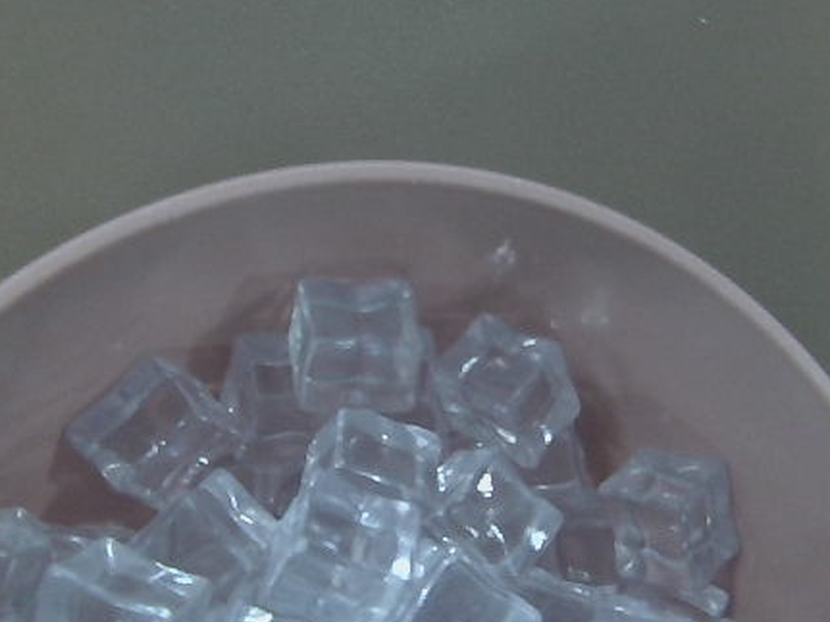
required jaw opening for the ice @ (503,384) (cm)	3.1
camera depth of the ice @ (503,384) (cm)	19.0
